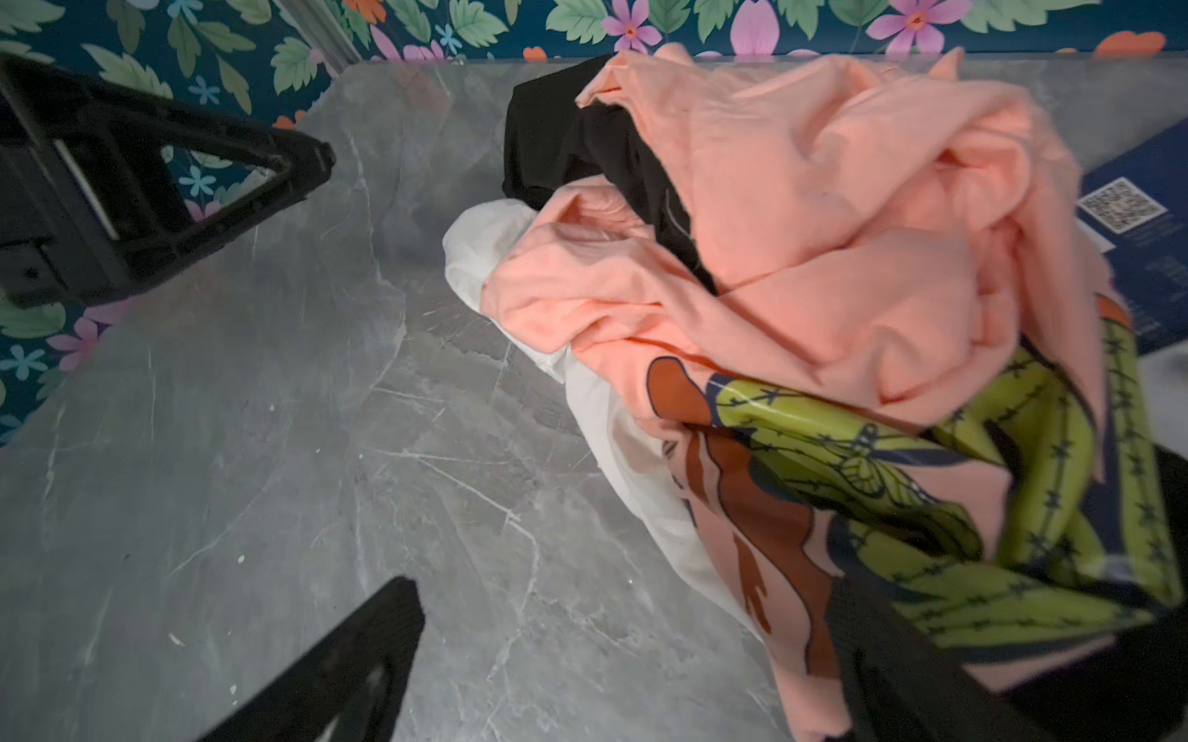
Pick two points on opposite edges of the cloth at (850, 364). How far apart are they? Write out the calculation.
Real size ≈ 15.8 cm
Endpoints: (684, 487), (1074, 200)
Apparent size = sqrt((1074 - 684)^2 + (487 - 200)^2) = 484 px
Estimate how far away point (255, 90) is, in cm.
55.5
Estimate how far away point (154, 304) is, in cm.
43.7
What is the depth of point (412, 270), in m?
0.35
